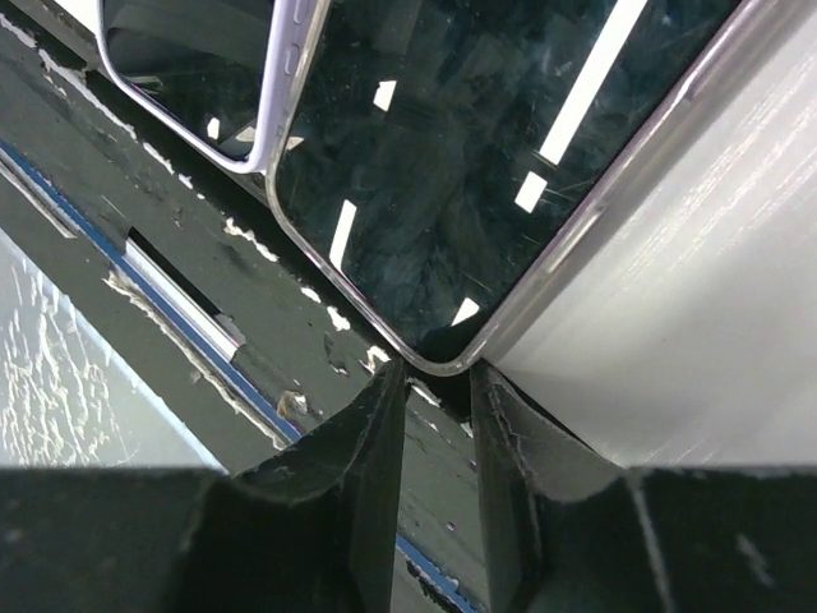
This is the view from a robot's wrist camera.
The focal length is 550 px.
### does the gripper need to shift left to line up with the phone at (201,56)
Yes

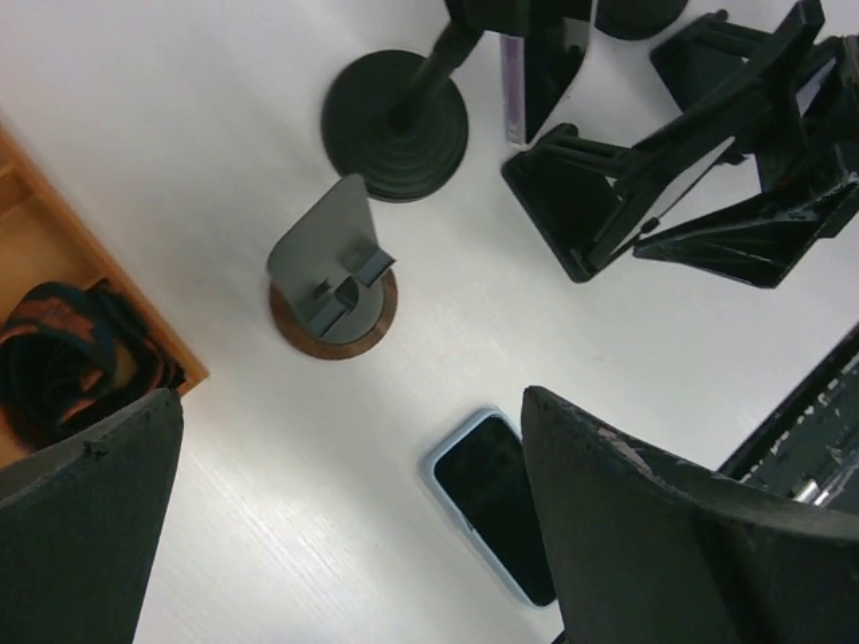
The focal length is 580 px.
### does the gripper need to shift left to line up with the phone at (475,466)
No

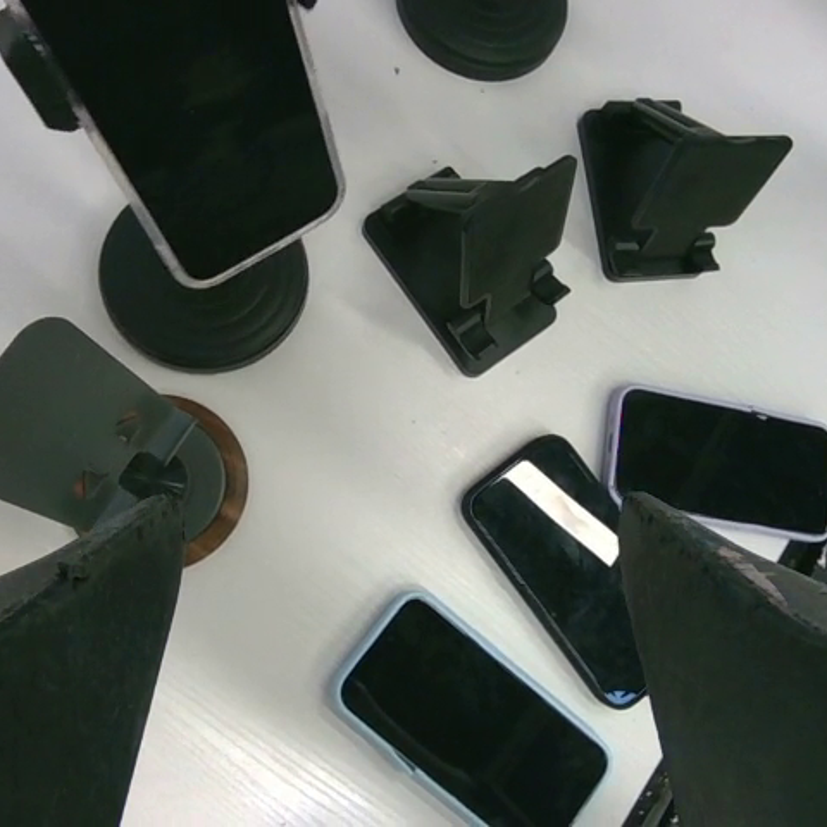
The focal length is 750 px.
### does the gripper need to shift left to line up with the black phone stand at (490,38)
No

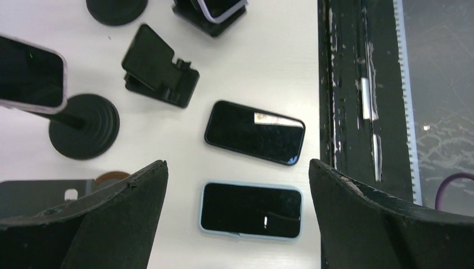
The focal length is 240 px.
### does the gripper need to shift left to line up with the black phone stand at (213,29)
Yes

